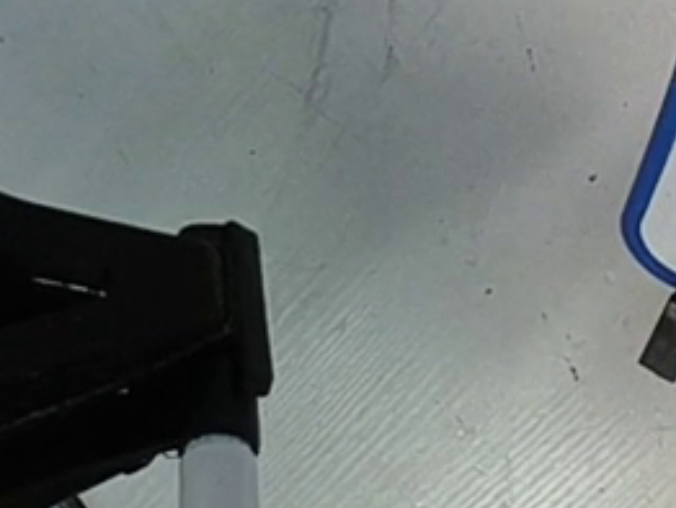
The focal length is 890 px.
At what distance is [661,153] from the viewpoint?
0.684 ft

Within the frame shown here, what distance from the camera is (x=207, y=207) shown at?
1.086ft

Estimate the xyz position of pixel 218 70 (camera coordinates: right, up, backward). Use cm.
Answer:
(-4.6, 7.0, -33.2)

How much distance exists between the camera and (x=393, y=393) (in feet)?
0.992

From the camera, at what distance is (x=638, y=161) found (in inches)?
10.83

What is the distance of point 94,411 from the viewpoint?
0.398 ft

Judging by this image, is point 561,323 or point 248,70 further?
point 248,70

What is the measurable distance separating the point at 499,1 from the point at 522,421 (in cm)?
14.1

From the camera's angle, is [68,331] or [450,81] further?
[450,81]

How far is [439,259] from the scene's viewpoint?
0.298m

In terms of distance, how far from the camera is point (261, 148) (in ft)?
1.063

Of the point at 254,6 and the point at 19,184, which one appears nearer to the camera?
the point at 254,6

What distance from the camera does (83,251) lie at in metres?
0.125

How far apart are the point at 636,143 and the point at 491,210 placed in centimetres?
5.3

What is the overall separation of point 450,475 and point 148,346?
0.199m

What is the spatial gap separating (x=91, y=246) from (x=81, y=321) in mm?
15

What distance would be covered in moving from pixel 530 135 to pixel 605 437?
0.331ft

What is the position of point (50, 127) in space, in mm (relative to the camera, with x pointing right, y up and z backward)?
(-122, 53, -362)

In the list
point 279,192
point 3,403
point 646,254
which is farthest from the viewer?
point 279,192

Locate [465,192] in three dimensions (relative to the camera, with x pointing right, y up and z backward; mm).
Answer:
(43, 20, -296)

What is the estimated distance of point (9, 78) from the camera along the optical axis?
37.2cm

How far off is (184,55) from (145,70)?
0.018 m

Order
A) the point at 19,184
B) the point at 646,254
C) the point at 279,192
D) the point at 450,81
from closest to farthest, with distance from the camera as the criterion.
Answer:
the point at 646,254 → the point at 450,81 → the point at 279,192 → the point at 19,184
